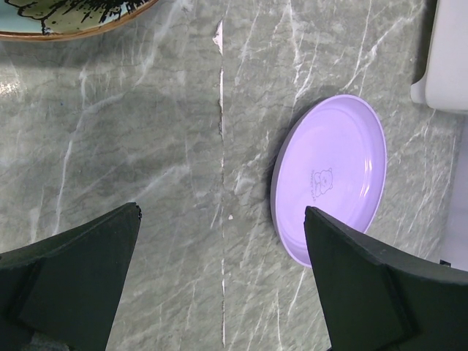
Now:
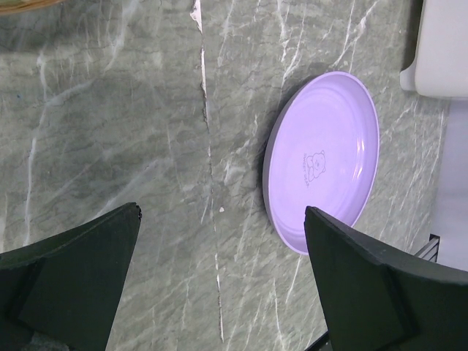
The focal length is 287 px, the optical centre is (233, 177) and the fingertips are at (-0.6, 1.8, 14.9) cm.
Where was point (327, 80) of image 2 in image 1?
[336, 102]
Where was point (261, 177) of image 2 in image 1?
[269, 189]
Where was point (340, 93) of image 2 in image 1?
[349, 114]
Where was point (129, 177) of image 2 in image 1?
[149, 180]
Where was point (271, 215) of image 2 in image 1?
[277, 226]
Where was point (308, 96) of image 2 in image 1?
[318, 116]
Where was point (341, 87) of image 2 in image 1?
[350, 109]
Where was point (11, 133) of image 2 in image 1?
[52, 135]
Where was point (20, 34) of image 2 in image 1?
[68, 52]
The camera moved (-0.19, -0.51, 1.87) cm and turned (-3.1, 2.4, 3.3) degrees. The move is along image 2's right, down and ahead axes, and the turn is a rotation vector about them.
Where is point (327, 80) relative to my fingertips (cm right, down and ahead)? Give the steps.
Same point in image 1: (336, 102)
Lens distortion: small
Corrected for the turn = (336, 102) rotated by (3.1, -2.4, -3.3) degrees = (319, 81)
Parallax in x = 319 - 327 = -8 px, too small to triangulate
Depth ~ 28.9 cm
Right of the camera ~ 9.6 cm
Down from the camera ~ -9.9 cm
From the fingertips = (right, down, depth) - fingertips = (9.6, -9.9, 28.9) - (-0.6, 1.8, 14.9) = (10.2, -11.7, 14.0) cm
Would the fingertips close on that exact spot? no
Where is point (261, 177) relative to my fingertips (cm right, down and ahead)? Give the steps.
Same point in image 1: (269, 189)
Lens distortion: small
Corrected for the turn = (269, 189) rotated by (3.1, -2.4, -3.3) degrees = (257, 172)
Parallax in y = 172 - 177 = -5 px, too small to triangulate
Depth ~ 28.7 cm
Right of the camera = (x - centre x) * depth / focal length = (261 - 233) * 28.7 / 287 = 2.8 cm
Down from the camera = (y - centre y) * depth / focal length = (177 - 177) * 28.7 / 287 = 0.0 cm
From the fingertips = (right, down, depth) - fingertips = (2.8, 0.0, 28.7) - (-0.6, 1.8, 14.9) = (3.4, -1.8, 13.8) cm
Would the fingertips close on that exact spot? no
